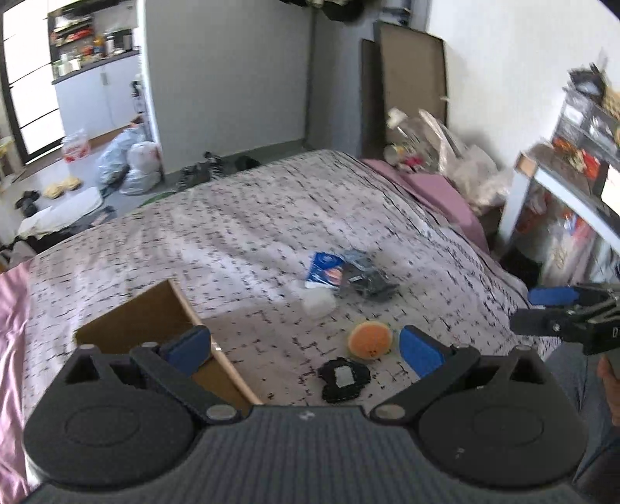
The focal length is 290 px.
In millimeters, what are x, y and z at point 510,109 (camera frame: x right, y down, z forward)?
(662, -486, 669)

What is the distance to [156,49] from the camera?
3.117 feet

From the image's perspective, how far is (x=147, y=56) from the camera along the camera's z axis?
950mm

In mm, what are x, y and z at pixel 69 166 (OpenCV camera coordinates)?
(-1920, -753, 1664)

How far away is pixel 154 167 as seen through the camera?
1.381 m

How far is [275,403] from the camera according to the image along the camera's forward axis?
31.6 centimetres

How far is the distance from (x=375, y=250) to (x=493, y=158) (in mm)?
686

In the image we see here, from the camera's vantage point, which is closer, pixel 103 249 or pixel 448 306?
pixel 448 306

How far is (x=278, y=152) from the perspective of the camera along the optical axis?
1.707 meters

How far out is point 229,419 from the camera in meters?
0.055

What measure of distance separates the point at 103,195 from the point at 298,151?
1.250 meters

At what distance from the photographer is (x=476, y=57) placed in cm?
67.7

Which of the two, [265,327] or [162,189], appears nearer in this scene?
[265,327]

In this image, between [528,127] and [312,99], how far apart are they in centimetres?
127.3

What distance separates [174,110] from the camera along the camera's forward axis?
48.38 inches

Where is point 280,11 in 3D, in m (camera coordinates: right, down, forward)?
(-0.136, -1.315, 1.106)

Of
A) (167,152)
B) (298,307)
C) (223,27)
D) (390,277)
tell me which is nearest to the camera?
(298,307)

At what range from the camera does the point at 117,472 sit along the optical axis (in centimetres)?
3.4

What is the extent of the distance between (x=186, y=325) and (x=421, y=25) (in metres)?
1.236

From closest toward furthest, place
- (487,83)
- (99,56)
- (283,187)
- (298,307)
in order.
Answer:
(298,307) < (283,187) < (487,83) < (99,56)

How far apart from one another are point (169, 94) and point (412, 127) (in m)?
1.151

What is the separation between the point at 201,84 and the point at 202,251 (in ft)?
3.889

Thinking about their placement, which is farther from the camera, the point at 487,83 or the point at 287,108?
the point at 287,108
